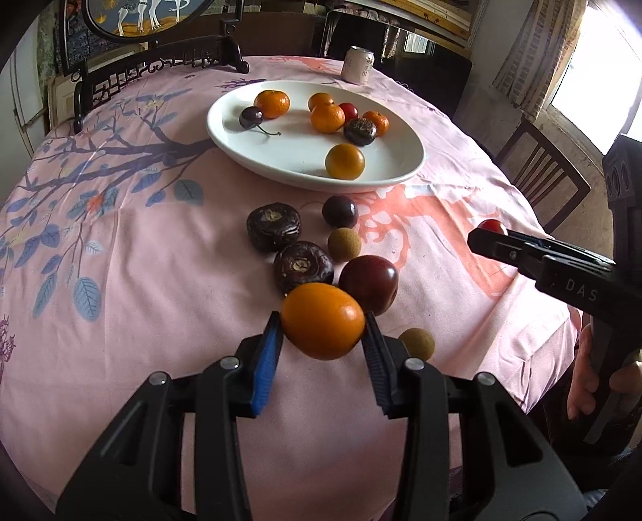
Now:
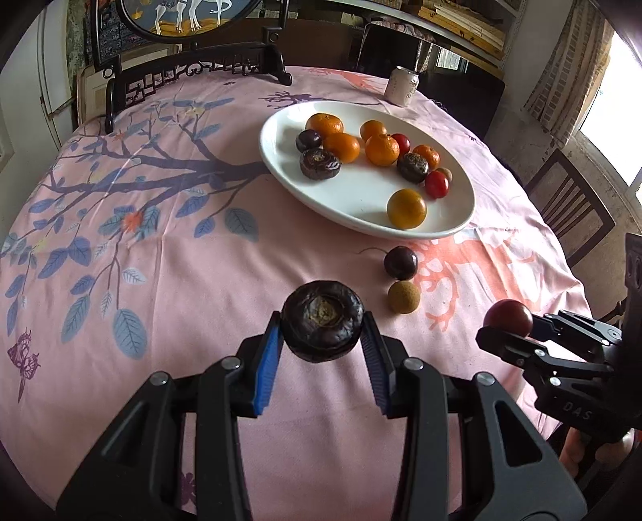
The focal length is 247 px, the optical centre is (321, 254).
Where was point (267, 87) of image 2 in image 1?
[224, 77]
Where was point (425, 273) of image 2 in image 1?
[371, 225]
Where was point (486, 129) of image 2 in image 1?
[455, 108]
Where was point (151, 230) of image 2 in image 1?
[110, 206]
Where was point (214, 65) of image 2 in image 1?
[174, 61]
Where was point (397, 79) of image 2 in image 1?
[352, 58]
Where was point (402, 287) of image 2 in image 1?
[339, 233]
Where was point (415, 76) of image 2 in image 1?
[371, 54]
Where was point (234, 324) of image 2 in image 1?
[176, 280]
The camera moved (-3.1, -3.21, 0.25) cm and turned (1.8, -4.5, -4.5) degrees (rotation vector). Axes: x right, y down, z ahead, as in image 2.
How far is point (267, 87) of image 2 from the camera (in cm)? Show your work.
In image 1: (224, 77)
Lens distortion: too large to triangulate
Estimated depth ≈ 39.6 cm
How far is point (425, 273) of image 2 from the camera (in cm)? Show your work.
In image 1: (371, 225)
Lens distortion: too large to triangulate
Estimated depth ≈ 20.7 cm
